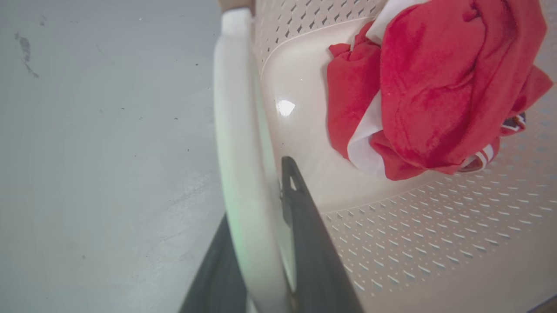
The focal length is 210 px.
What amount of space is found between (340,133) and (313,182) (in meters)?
0.067

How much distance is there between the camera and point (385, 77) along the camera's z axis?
186mm

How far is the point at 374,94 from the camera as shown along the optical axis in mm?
207

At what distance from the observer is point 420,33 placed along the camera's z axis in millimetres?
170

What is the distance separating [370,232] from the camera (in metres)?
0.214

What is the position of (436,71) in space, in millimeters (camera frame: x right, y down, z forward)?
(130, -64, 172)

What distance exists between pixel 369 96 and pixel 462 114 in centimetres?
7.9

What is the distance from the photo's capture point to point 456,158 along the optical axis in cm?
18.9

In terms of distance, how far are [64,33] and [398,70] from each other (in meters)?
0.324

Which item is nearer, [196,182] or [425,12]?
[425,12]

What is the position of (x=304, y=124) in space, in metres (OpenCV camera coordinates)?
(0.032, -0.029, 0.252)

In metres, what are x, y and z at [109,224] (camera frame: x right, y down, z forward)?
(-0.193, 0.086, 0.238)

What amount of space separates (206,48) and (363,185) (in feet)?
0.778

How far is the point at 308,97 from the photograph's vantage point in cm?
24.8

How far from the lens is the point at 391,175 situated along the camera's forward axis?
250 millimetres

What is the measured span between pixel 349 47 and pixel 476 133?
0.474ft

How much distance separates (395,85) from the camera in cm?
18.4

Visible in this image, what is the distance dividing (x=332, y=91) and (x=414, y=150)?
4.01 inches

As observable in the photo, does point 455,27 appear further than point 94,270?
No

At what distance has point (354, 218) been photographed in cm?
24.1
